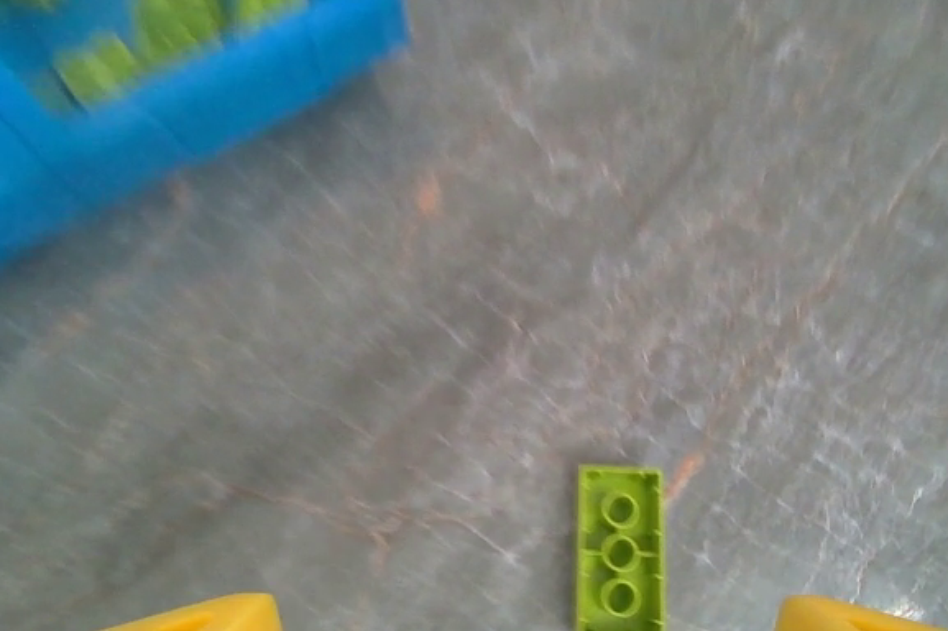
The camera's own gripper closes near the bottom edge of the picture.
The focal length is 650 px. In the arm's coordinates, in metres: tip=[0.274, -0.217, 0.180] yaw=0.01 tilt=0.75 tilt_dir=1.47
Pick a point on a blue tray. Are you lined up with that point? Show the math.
Blue tray: pixel (71, 161)
Spot straight below the gripper: (490, 596)
Error right in the image ≈ -0.158 m
Error up in the image ≈ 0.157 m
Image right, in the arm's axes = (cos(yaw), sin(yaw)) = (cos(0.01), sin(0.01)) = (1.000, 0.010)
Image up, in the arm's axes = (-sin(yaw), cos(yaw)) = (-0.010, 1.000)
Move = error right · image right + error up · image up = -0.158 · (1.000, 0.010) + 0.157 · (-0.010, 1.000) = (-0.160, 0.155) m
Target = tip + move = (0.274, -0.217) + (-0.160, 0.155) = (0.114, -0.062) m
Distance to move = √((-0.160)² + 0.155²) = 0.223 m
Lined up (within 0.02 m)? 0.223 ≥ 0.02, so no
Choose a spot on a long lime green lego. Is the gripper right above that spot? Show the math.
Long lime green lego: pixel (618, 498)
Spot straight below the gripper: (490, 596)
Error right in the image ≈ 0.049 m
Error up in the image ≈ 0.037 m
Image right, in the arm's axes = (cos(yaw), sin(yaw)) = (cos(0.01), sin(0.01)) = (1.000, 0.010)
Image up, in the arm's axes = (-sin(yaw), cos(yaw)) = (-0.010, 1.000)
Move = error right · image right + error up · image up = 0.049 · (1.000, 0.010) + 0.037 · (-0.010, 1.000) = (0.049, 0.037) m
Target = tip + move = (0.274, -0.217) + (0.049, 0.037) = (0.323, -0.180) m
Distance to move = √(0.049² + 0.037²) = 0.061 m
Lined up (within 0.02 m)? 0.061 ≥ 0.02, so no
